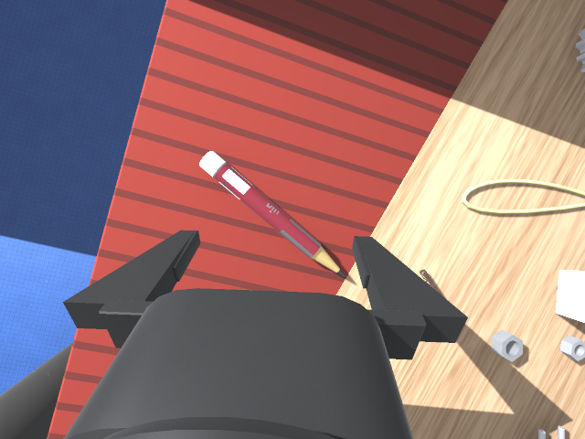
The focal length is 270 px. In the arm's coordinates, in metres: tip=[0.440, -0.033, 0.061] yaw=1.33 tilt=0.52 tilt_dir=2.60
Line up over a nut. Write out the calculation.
Nut: at (511, 348)
Going straight down, the gripper lands at: (269, 232)
Gap right in the image ≈ 0.202 m
Gap up in the image ≈ -0.092 m
Image right, in the arm's axes = (cos(yaw), sin(yaw)) = (cos(1.33), sin(1.33)) = (0.238, 0.971)
Image up, in the arm's axes = (-sin(yaw), cos(yaw)) = (-0.971, 0.238)
Move = gap right * image right + gap up * image up = 0.202 * (0.238, 0.971) + (-0.092) * (-0.971, 0.238) = (0.137, 0.174) m
Target = tip + move = (0.440, -0.033) + (0.137, 0.174) = (0.577, 0.141) m
Distance to move = sqrt(0.137^2 + 0.174^2) = 0.221 m
Lined up before the move (within 0.02 m)? 0.221 >= 0.02, so no
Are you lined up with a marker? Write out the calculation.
Marker: at (266, 209)
Going straight down, the gripper lands at: (269, 232)
Gap right in the image ≈ -0.004 m
Gap up in the image ≈ 0.016 m
Image right, in the arm's axes = (cos(yaw), sin(yaw)) = (cos(1.33), sin(1.33)) = (0.238, 0.971)
Image up, in the arm's axes = (-sin(yaw), cos(yaw)) = (-0.971, 0.238)
Move = gap right * image right + gap up * image up = -0.004 * (0.238, 0.971) + 0.016 * (-0.971, 0.238) = (-0.016, 0.000) m
Target = tip + move = (0.440, -0.033) + (-0.016, 0.000) = (0.424, -0.033) m
Distance to move = sqrt((-0.016)^2 + 0.000^2) = 0.016 m
Lined up (within 0.02 m)? 0.016 < 0.02, so yes
